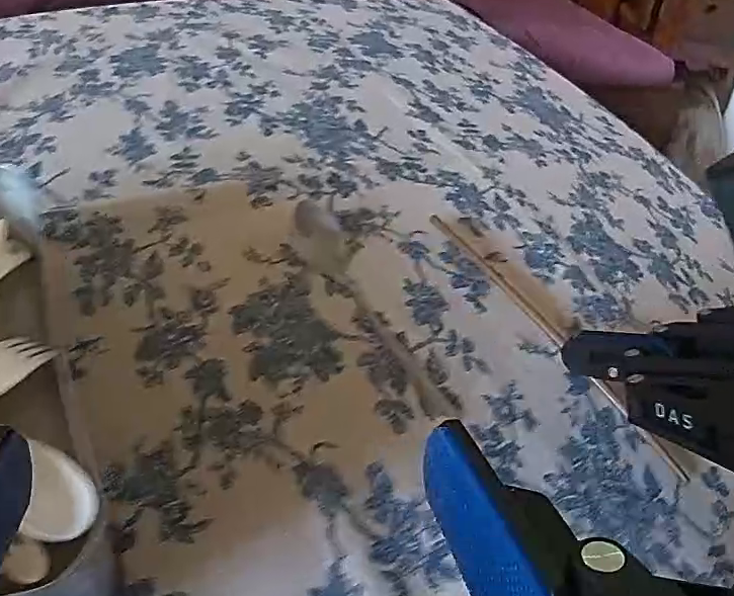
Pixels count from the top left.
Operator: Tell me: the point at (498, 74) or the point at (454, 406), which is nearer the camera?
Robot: The point at (454, 406).
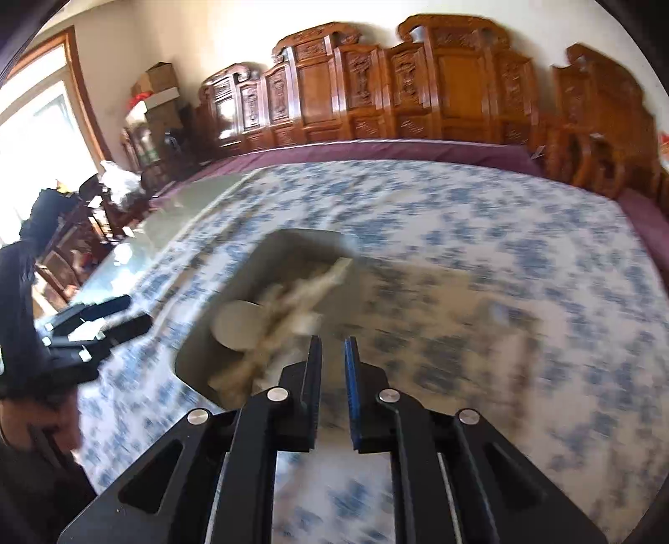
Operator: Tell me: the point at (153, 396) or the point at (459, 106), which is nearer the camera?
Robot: The point at (153, 396).
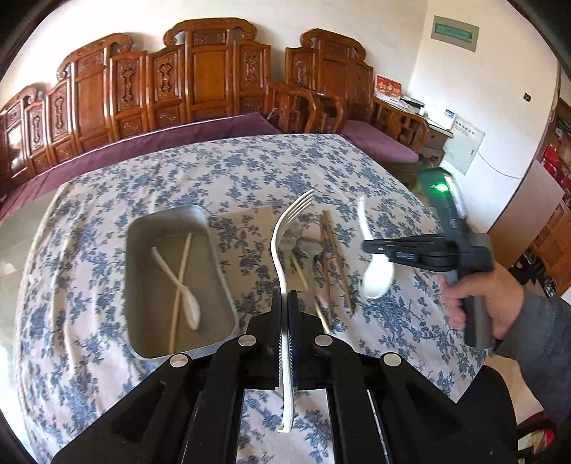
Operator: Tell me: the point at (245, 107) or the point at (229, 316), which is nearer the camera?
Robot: The point at (229, 316).
